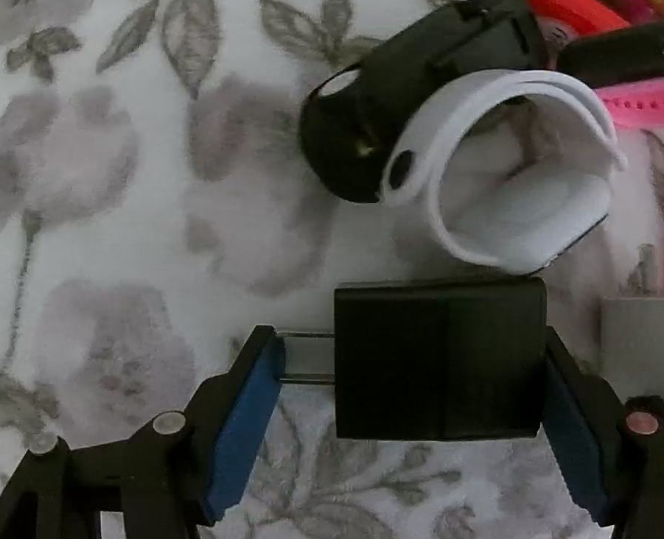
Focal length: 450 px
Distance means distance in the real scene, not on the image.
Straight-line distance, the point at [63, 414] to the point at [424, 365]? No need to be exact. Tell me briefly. Straight line: 9 centimeters.
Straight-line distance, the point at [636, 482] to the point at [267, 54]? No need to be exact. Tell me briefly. Straight line: 12 centimeters.
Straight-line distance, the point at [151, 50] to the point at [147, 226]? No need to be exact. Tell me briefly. Straight line: 4 centimeters.
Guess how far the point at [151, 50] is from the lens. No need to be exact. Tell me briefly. Around 10 centimeters.
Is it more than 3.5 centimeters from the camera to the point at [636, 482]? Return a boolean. true
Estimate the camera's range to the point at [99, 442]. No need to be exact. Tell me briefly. The point at [99, 442] sits about 10 centimeters away.
